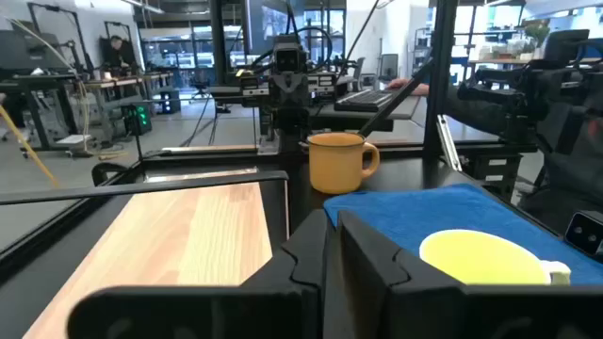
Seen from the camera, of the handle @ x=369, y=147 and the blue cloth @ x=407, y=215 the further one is the handle.
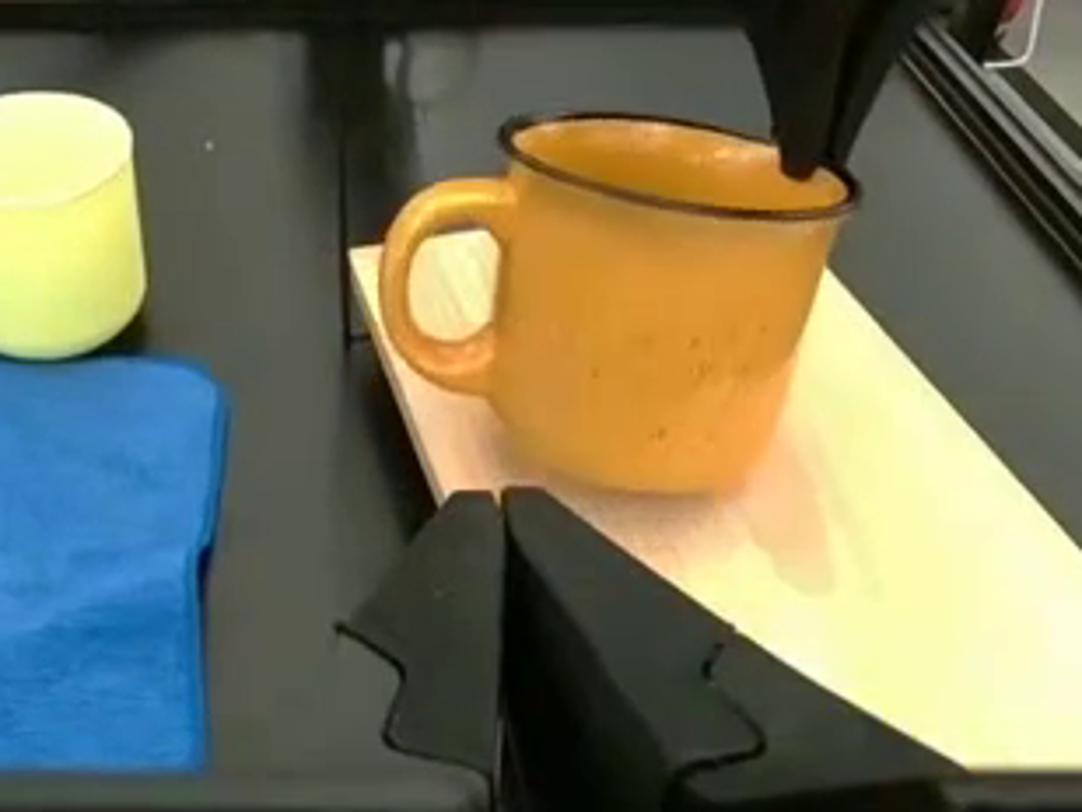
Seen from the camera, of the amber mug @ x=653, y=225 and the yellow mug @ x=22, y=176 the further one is the yellow mug.
